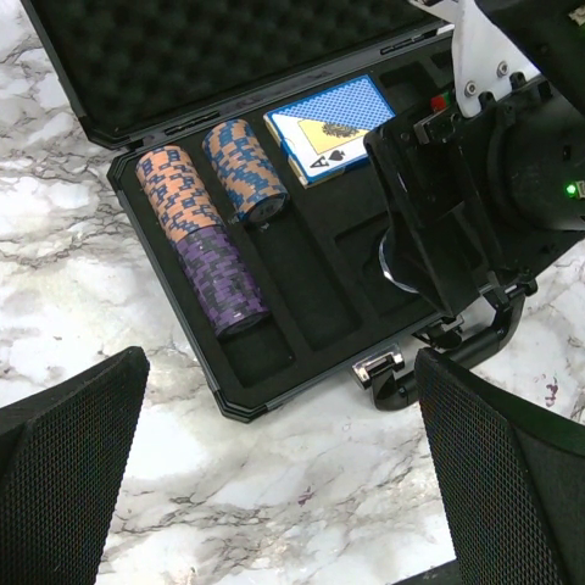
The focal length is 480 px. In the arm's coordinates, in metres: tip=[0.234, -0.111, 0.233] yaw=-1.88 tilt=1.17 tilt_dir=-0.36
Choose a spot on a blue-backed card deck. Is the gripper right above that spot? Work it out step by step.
Blue-backed card deck: at (319, 131)
Spot straight below the gripper: (260, 401)
Gap right in the image ≈ 0.039 m
Gap up in the image ≈ 0.194 m
Image right, in the arm's axes = (cos(yaw), sin(yaw)) = (cos(-1.88), sin(-1.88)) = (-0.304, -0.953)
Image up, in the arm's axes = (-sin(yaw), cos(yaw)) = (0.953, -0.304)
Move = gap right · image right + gap up · image up = 0.039 · (-0.304, -0.953) + 0.194 · (0.953, -0.304) = (0.173, -0.096) m
New position = tip + move = (0.234, -0.111) + (0.173, -0.096) = (0.407, -0.207) m
Distance to move = √(0.173² + (-0.096)²) = 0.198 m
Lined up (within 0.02 m)? 0.198 ≥ 0.02, so no
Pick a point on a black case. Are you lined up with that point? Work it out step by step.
Black case: at (152, 72)
Spot straight below the gripper: (260, 401)
Gap right in the image ≈ -0.084 m
Gap up in the image ≈ 0.230 m
Image right, in the arm's axes = (cos(yaw), sin(yaw)) = (cos(-1.88), sin(-1.88)) = (-0.304, -0.953)
Image up, in the arm's axes = (-sin(yaw), cos(yaw)) = (0.953, -0.304)
Move = gap right · image right + gap up · image up = -0.084 · (-0.304, -0.953) + 0.230 · (0.953, -0.304) = (0.245, 0.010) m
New position = tip + move = (0.234, -0.111) + (0.245, 0.010) = (0.479, -0.101) m
Distance to move = √(0.245² + 0.010²) = 0.245 m
Lined up (within 0.02 m)? 0.245 ≥ 0.02, so no
